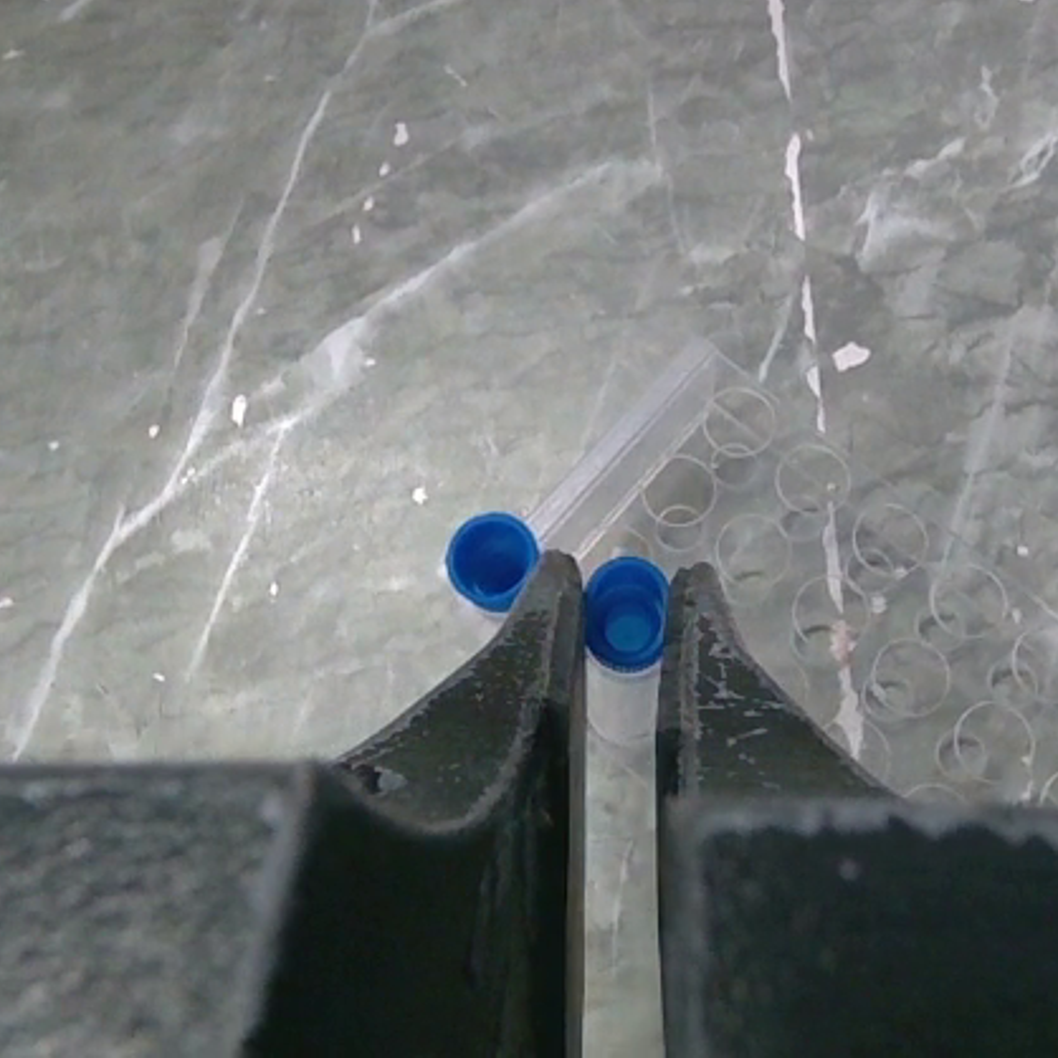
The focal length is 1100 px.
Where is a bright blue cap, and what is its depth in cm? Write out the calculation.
Position in the image: (489, 558)
Opposite edges: (466, 597), (515, 517)
Apparent span = √((515 − 466)² + (597 − 517)²) = 94 px
Real span ≈ 1.3 cm
Distance from the camera = focal length × real span / apparent span = 1100 × 1.3 / 94 = 15.2 cm
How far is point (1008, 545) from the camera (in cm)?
24.6
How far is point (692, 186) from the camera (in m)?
0.276
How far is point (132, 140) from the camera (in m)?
0.280
